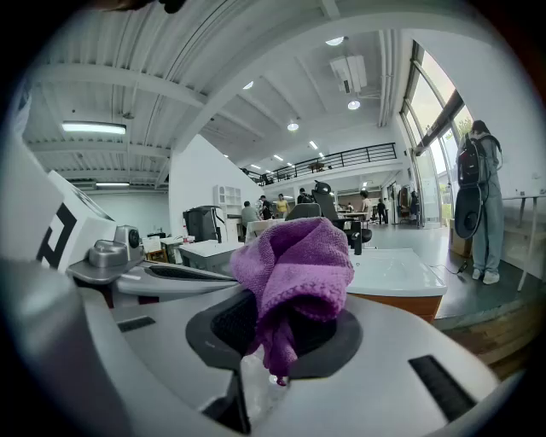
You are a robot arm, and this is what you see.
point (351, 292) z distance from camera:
335 millimeters
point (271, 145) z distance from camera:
5965 millimeters
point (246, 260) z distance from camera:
97 millimeters
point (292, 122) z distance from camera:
5115 millimeters
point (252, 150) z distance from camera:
5869 millimeters
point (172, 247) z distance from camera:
1710 millimeters
